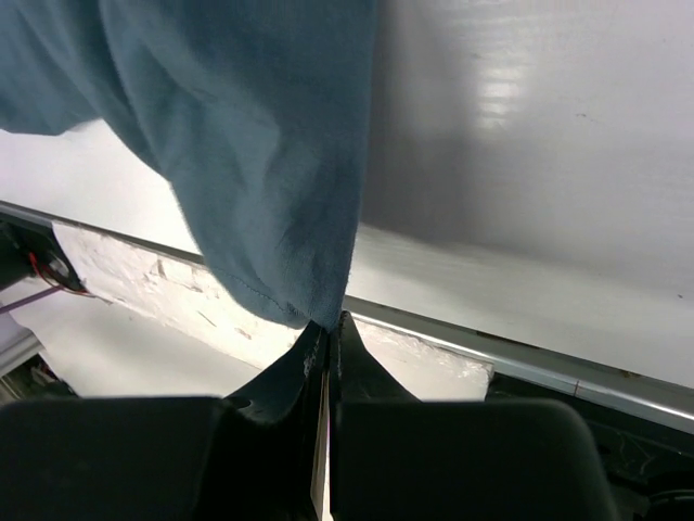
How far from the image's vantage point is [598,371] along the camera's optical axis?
170 millimetres

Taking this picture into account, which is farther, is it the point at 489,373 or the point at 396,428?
the point at 489,373

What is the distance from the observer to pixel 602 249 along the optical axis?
138mm

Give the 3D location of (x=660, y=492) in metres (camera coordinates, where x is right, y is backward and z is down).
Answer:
(0.119, -0.162, 0.087)

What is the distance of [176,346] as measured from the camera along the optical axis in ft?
1.37

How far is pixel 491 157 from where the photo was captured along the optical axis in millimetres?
140

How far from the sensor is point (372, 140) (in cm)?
16.0

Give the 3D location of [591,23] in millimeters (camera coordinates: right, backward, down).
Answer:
(61, -106, -60)

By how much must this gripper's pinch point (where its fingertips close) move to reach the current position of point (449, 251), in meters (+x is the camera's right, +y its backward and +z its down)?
(0.045, -0.022, -0.024)

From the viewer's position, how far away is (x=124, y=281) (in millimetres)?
379

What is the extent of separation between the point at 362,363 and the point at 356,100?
8.1 cm

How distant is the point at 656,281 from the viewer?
0.14 metres

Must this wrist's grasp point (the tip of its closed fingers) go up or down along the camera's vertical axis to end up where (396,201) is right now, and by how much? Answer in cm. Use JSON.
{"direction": "up", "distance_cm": 4.4}

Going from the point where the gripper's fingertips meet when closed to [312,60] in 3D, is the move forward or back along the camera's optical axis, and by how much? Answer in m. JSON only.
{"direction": "back", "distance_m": 0.021}

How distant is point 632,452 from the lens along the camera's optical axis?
0.594 ft

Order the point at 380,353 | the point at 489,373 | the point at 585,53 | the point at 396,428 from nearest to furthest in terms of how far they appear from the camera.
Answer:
the point at 396,428
the point at 585,53
the point at 489,373
the point at 380,353

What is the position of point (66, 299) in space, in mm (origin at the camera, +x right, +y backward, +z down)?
(-349, -524, 43)

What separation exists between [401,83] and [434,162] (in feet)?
0.10

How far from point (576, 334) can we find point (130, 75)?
198mm

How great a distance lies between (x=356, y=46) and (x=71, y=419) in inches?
4.84

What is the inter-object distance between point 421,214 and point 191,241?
16.8cm

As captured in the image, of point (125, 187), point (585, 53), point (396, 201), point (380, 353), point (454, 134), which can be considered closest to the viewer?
point (585, 53)

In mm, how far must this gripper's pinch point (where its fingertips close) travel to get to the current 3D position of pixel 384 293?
62

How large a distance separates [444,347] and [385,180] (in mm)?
84

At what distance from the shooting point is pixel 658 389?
160mm

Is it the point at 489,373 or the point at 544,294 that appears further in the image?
the point at 489,373

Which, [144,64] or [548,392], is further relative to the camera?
[548,392]
